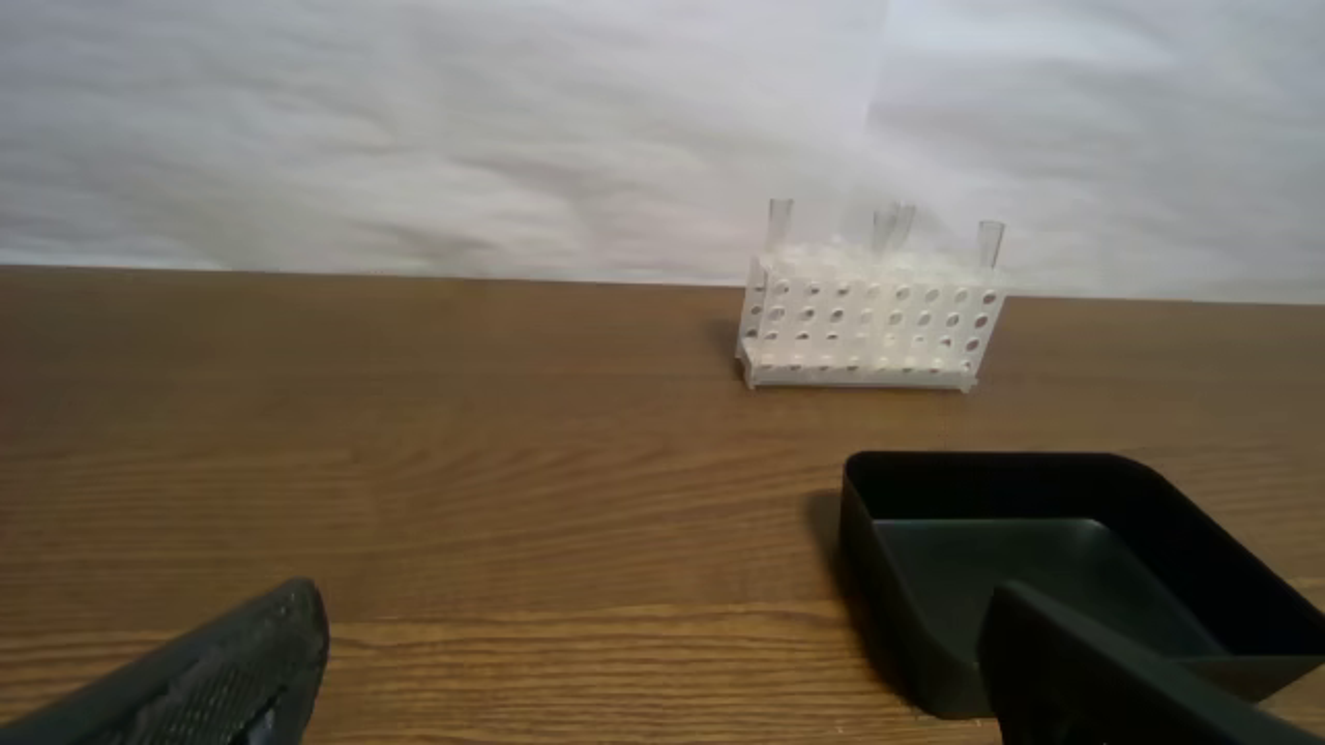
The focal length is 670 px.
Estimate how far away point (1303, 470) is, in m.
0.461
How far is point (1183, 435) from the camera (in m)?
0.488
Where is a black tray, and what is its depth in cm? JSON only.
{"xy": [1073, 524], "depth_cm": 38.5}
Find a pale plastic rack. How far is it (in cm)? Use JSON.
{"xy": [872, 313], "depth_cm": 47.3}
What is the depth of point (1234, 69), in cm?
60.1
